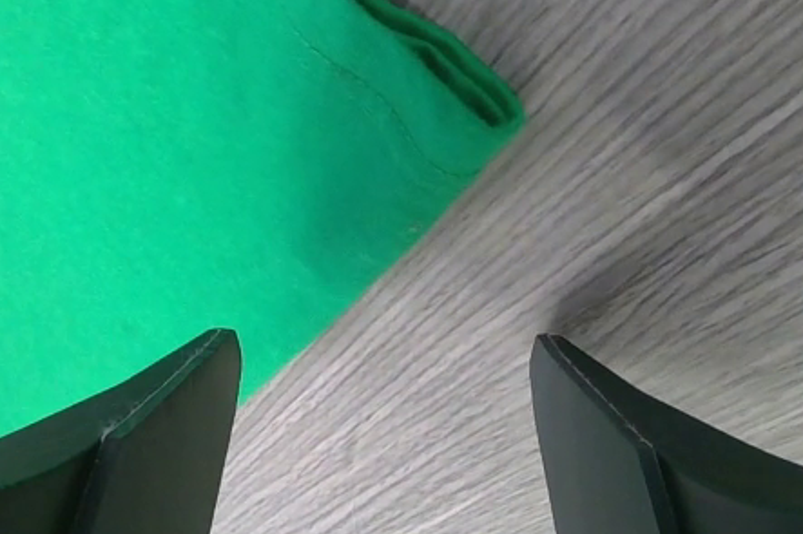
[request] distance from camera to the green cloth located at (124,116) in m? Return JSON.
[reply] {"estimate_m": 0.192}
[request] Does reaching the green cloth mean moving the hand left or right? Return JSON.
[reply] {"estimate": "left"}
